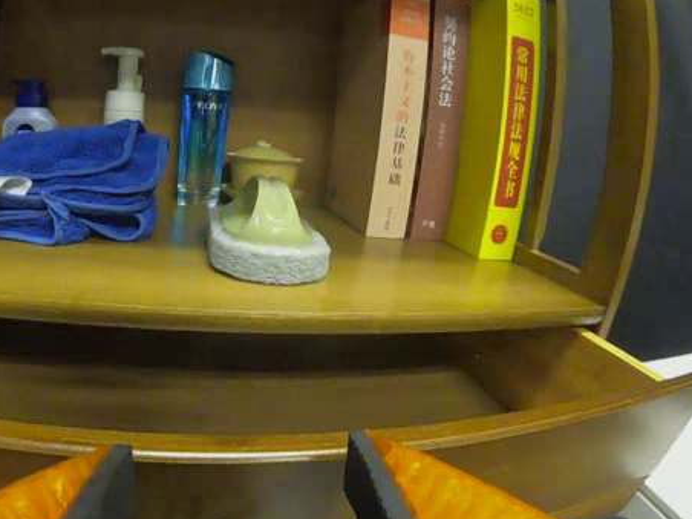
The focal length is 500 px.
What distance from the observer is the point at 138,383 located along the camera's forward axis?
347 mm

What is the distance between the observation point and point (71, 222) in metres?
0.297

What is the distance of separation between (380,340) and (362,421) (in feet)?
0.477

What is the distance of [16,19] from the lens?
16.46 inches

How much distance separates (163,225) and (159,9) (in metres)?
0.313

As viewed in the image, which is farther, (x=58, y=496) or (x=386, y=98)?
(x=386, y=98)

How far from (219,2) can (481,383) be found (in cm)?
53.9

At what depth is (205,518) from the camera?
0.142 meters

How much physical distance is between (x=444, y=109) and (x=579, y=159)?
0.670 m

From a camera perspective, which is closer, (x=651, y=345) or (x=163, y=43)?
(x=163, y=43)

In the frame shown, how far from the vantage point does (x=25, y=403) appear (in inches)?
11.19

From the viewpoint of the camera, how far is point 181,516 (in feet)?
0.455

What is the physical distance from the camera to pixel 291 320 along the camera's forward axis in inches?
10.02

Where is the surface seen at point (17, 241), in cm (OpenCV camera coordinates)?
(-22.0, -1.4, 28.7)

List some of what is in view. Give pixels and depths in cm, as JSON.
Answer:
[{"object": "fragile-looking teapot", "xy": [268, 215], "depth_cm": 29.9}, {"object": "soft towel", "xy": [46, 181], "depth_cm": 30.2}]

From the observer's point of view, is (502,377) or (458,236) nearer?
(502,377)

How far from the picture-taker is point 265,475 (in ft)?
0.475

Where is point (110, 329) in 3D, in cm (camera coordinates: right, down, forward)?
(-20.8, 7.5, 41.1)
